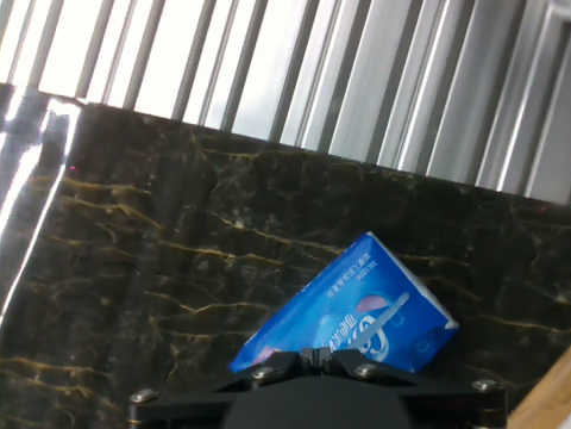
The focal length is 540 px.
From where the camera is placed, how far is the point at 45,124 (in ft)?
1.467

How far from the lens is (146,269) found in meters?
0.437

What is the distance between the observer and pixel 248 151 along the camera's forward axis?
431 millimetres

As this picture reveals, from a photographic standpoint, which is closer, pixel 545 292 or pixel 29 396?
pixel 545 292

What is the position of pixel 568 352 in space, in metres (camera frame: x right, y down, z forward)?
(0.210, 0.102, 0.389)

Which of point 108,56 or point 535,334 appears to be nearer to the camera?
point 535,334

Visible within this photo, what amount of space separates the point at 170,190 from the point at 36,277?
12.7cm

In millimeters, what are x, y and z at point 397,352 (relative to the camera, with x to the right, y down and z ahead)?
(77, 95, 367)

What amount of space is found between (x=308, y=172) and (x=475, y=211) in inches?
5.29

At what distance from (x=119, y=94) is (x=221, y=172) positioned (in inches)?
4.08

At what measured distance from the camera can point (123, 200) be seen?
1.443 feet

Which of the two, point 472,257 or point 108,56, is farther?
point 108,56

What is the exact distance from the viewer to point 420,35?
420 millimetres

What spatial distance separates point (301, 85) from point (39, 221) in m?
0.235

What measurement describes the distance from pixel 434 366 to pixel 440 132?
0.182 m

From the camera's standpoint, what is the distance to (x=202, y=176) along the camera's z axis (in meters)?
0.434

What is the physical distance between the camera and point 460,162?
1.359 ft

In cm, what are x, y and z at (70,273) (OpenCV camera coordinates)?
(-17.0, 4.7, 44.3)

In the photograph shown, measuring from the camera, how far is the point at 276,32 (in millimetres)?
432

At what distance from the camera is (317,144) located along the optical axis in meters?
0.427
